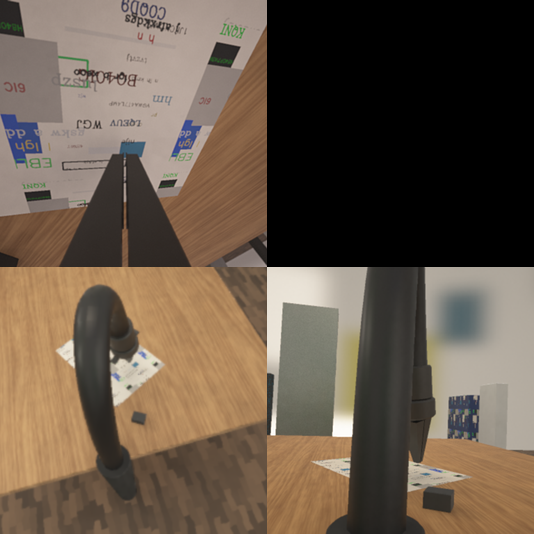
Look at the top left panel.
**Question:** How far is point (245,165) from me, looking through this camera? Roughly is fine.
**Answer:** Roughly 0.18 metres from the viewpoint.

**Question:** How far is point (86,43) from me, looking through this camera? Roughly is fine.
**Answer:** Roughly 0.07 metres from the viewpoint.

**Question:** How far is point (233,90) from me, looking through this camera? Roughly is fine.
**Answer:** Roughly 0.11 metres from the viewpoint.

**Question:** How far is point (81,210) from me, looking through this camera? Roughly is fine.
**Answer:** Roughly 0.15 metres from the viewpoint.

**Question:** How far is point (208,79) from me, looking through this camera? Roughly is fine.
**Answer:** Roughly 0.10 metres from the viewpoint.

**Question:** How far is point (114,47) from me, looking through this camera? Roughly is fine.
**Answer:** Roughly 0.08 metres from the viewpoint.

